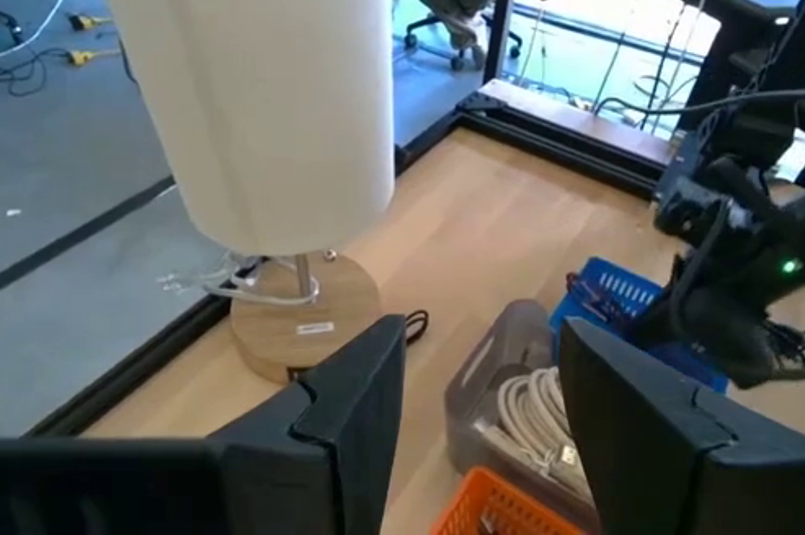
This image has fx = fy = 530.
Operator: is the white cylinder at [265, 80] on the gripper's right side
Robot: no
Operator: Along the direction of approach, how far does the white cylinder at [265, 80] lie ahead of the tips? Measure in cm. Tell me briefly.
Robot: 18.4cm in the pointing direction.
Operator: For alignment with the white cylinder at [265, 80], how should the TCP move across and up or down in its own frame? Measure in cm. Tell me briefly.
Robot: Shift 9.5cm to the left and 4.3cm up.
